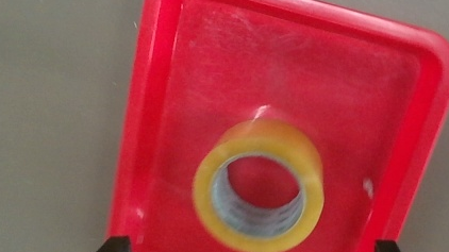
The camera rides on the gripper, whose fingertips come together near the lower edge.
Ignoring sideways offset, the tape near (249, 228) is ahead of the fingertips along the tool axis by twenty centimetres.
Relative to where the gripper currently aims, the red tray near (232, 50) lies three centimetres left and eight centimetres up.
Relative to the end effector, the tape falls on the left.
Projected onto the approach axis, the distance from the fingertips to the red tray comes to twenty-two centimetres.
